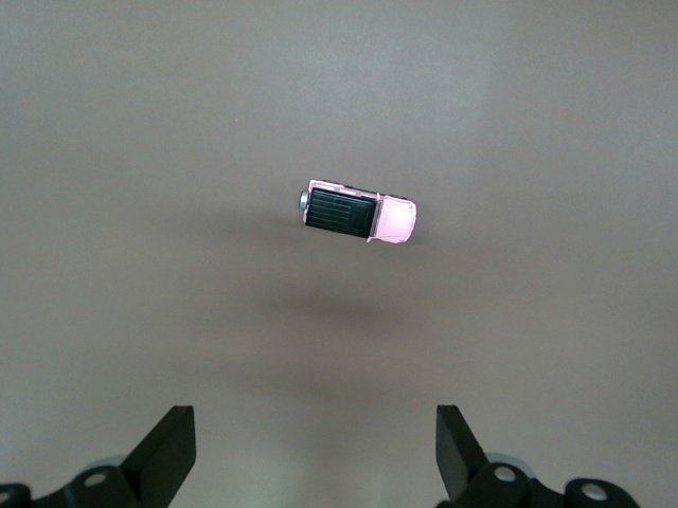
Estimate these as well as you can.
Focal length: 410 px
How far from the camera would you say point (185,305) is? Maybe 517 mm.
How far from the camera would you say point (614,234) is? Maybe 485 mm.
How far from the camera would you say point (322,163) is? Maybe 462 mm.
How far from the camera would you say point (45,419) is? Maybe 565 mm.
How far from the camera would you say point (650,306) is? Maybe 510 mm.
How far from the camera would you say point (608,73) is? Maybe 432 mm.
